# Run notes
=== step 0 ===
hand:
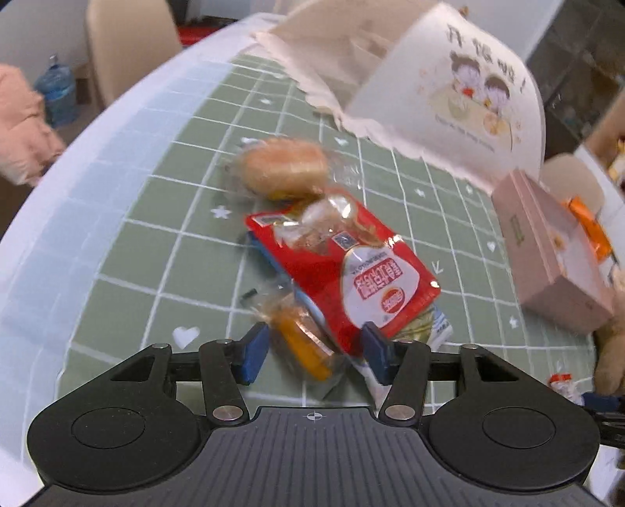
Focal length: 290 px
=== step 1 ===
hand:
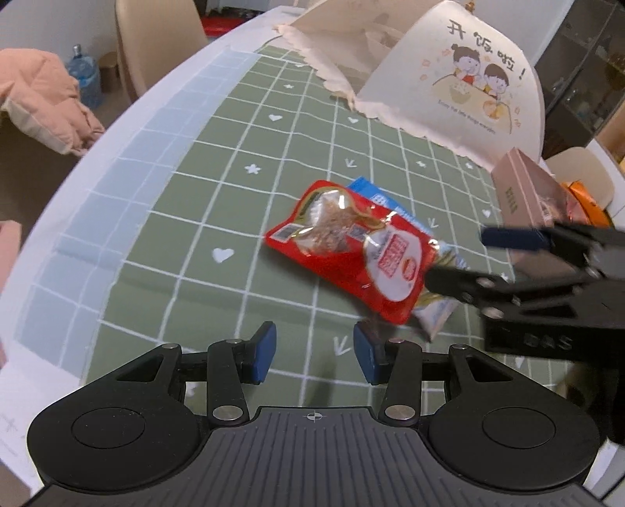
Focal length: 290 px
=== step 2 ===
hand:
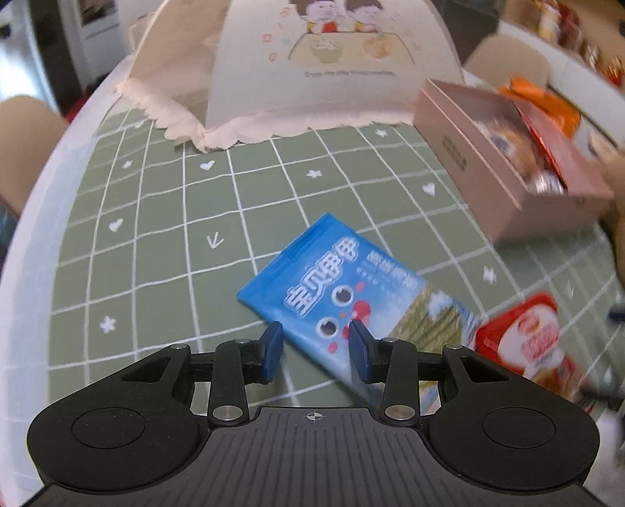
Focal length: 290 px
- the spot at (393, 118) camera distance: 330 mm.
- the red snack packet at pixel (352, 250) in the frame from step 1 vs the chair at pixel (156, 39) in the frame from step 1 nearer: The red snack packet.
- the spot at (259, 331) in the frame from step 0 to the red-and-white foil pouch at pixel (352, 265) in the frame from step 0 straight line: 81 mm.
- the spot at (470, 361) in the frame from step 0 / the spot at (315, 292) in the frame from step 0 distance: 108 mm.
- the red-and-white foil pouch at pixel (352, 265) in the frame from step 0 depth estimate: 183 mm.
